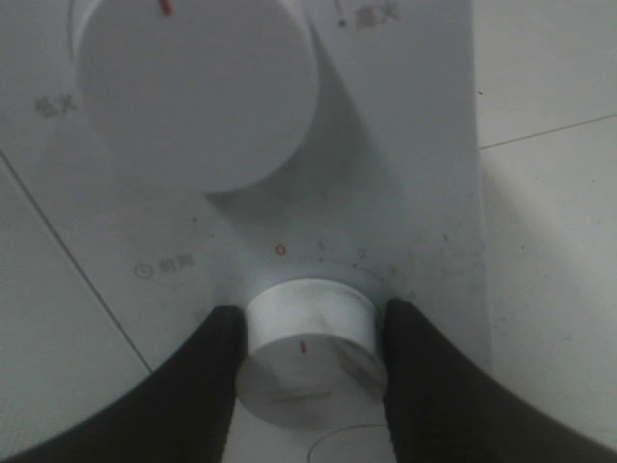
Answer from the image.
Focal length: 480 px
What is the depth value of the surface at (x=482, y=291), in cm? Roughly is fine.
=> 12
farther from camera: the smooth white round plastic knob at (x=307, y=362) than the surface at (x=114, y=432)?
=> Yep
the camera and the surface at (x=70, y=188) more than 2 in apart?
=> Yep
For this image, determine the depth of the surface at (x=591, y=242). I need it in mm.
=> 278
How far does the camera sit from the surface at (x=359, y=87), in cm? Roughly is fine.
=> 9
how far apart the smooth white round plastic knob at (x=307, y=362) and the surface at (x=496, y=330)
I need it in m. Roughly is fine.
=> 0.17
